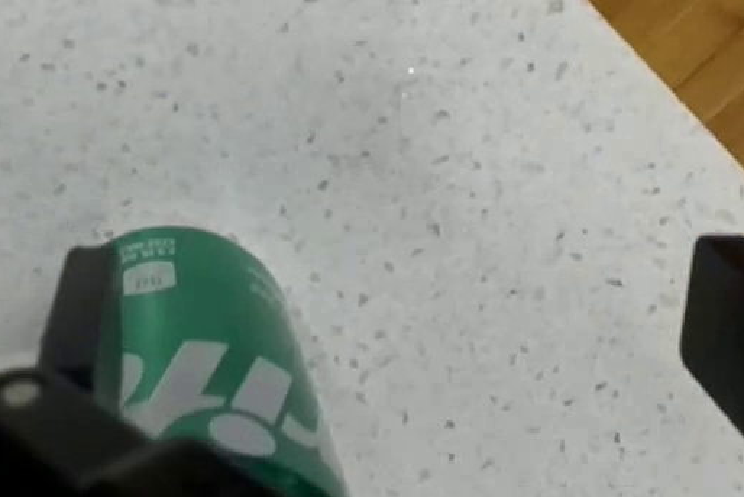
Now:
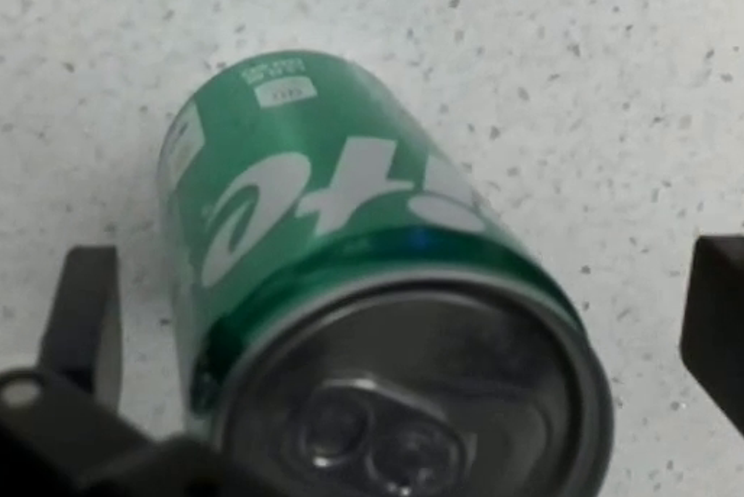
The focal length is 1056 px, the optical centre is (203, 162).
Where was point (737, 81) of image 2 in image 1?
[586, 260]
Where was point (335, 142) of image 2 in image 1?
[171, 347]
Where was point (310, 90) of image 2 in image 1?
[170, 279]
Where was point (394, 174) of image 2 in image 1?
[211, 388]
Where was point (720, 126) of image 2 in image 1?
[572, 299]
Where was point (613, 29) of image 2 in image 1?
[470, 212]
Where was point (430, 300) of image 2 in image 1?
out of view
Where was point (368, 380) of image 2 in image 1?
out of view
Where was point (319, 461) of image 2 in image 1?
out of view
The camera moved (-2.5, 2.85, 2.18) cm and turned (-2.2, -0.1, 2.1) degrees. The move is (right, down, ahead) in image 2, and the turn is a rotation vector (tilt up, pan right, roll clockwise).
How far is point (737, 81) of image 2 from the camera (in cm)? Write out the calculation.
Same point in image 1: (586, 260)
Lens distortion: small
Corrected for the turn = (586, 260) rotated by (2.2, 0.1, -2.1) degrees = (590, 205)
Shift in x = 590 - 737 = -147 px
Pixels from centre = 590 - 203 = 387 px
Depth = (focal length × move right - pixels from centre × move ahead) / shift = (1056 × (-2.5) - 387 × 2.18) / (-147) = (-2640 - 843.66) / (-147) = -3483.66 / (-147) = 23.7 cm
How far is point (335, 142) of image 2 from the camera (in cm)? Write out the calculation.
Same point in image 1: (171, 347)
Lens distortion: small
Corrected for the turn = (171, 347) rotated by (2.2, 0.1, -2.1) degrees = (179, 306)
Shift in y = 306 - 142 = 164 px
Pixels from centre = 306 - 162 = 144 px
Depth = (focal length × move down - pixels from centre × move ahead) / shift = (1056 × 2.85 - 144 × 2.18) / 164 = (3009.6 - 313.92) / 164 = 2695.68 / 164 = 16.4 cm
